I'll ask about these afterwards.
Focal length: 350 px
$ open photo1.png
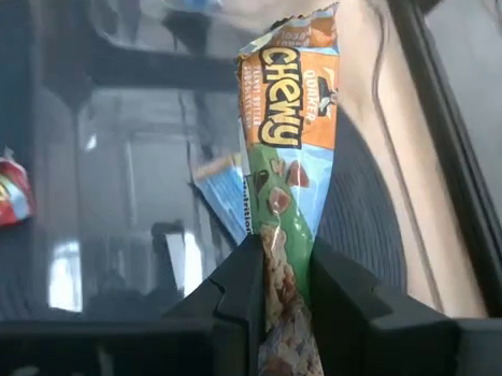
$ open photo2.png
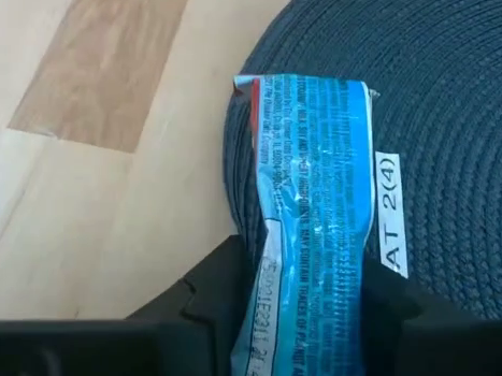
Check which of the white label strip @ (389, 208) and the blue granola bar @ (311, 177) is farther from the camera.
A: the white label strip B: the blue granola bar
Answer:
A: the white label strip
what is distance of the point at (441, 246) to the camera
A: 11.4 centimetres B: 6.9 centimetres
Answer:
A: 11.4 centimetres
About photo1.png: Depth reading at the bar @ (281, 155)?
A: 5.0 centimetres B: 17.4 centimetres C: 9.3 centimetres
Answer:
C: 9.3 centimetres
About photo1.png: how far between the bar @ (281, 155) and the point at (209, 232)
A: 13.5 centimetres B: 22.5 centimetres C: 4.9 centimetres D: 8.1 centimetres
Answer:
A: 13.5 centimetres
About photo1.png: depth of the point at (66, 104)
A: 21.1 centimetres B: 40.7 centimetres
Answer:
A: 21.1 centimetres
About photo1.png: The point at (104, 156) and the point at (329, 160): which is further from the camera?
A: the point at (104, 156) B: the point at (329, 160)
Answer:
A: the point at (104, 156)
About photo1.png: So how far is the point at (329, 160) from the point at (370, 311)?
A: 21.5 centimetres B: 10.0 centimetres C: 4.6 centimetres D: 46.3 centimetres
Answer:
C: 4.6 centimetres
